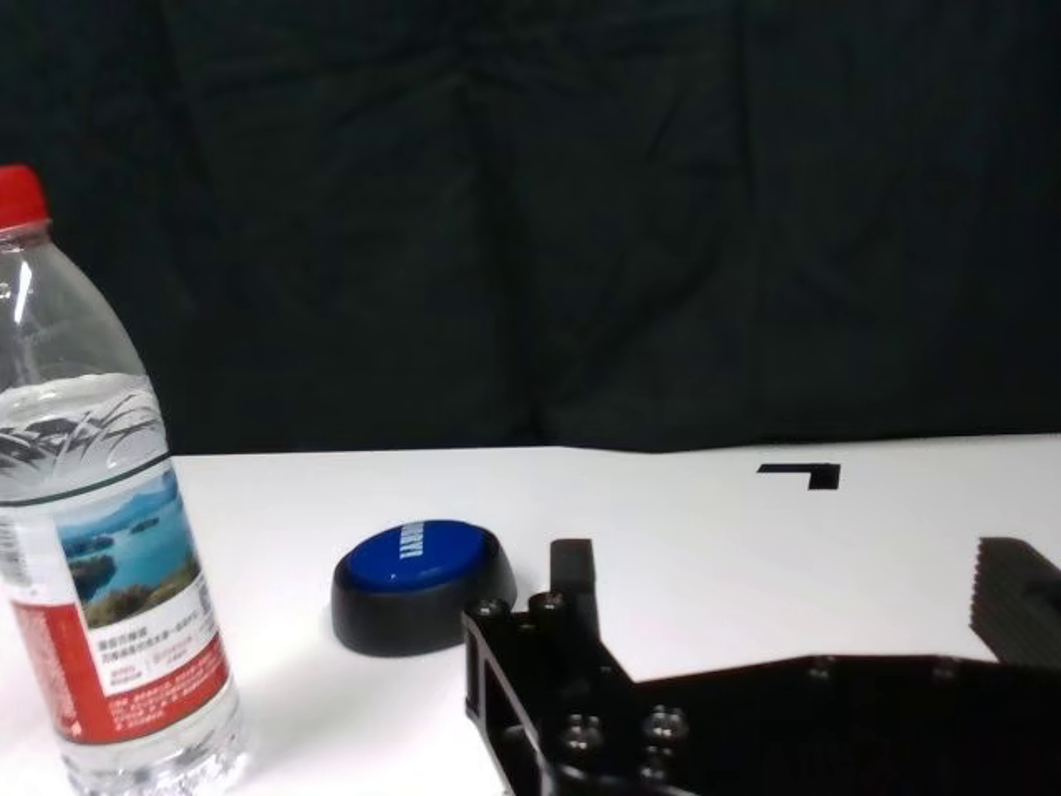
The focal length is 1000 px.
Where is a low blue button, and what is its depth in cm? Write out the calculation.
Pixel: (415, 556)
Opposite edges: (347, 567), (485, 544)
Size in the image = √((485 − 347)² + (567 − 544)²) = 140 px
Actual size ≈ 6.4 cm
Depth = focal length × actual size ÷ size in the image = 1000 × 6.4 ÷ 140 = 45.7 cm
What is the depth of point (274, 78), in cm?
63.9
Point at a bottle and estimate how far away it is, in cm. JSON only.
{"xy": [101, 572], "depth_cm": 32.7}
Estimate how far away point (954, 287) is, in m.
0.557
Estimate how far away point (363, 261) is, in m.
0.682
